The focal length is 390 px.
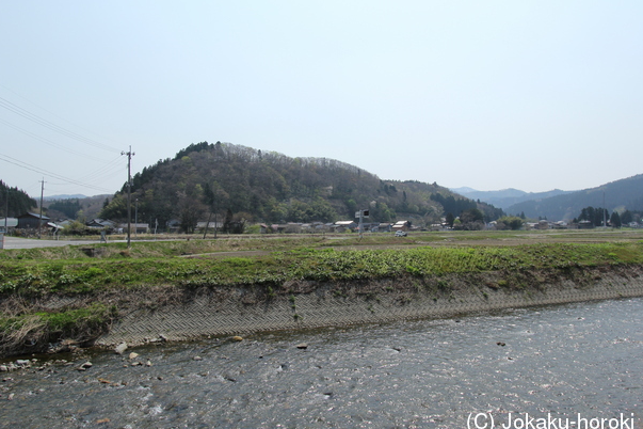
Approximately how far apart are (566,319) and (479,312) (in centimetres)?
360

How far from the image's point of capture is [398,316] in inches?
683

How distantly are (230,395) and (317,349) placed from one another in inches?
156

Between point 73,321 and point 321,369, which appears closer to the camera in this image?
point 321,369

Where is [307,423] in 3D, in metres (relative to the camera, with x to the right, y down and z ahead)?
(-0.30, 4.53, 8.32)

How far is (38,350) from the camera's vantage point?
12761mm

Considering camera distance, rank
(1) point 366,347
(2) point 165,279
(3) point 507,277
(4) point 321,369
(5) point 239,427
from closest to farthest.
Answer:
(5) point 239,427, (4) point 321,369, (1) point 366,347, (2) point 165,279, (3) point 507,277

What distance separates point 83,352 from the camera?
12.8 m

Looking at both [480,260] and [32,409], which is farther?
[480,260]

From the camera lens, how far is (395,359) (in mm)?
11926

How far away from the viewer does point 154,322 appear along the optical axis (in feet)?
48.3

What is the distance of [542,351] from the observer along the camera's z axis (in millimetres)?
12518

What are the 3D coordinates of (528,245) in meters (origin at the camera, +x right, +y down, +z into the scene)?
(15.01, 2.31, 27.79)

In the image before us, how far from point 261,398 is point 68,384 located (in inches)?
209

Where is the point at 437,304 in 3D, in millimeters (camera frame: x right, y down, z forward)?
(5634, 4385, 18582)

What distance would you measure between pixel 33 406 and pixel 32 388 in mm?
1134

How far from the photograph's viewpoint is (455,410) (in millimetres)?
8762

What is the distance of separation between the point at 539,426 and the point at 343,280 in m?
11.0

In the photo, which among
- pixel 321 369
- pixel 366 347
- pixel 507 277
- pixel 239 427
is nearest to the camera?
pixel 239 427

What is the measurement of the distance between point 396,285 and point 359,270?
1.92 metres

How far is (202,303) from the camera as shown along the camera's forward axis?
16.0 m

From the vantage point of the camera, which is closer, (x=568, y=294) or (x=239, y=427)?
(x=239, y=427)

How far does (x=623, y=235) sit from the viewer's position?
6242 centimetres
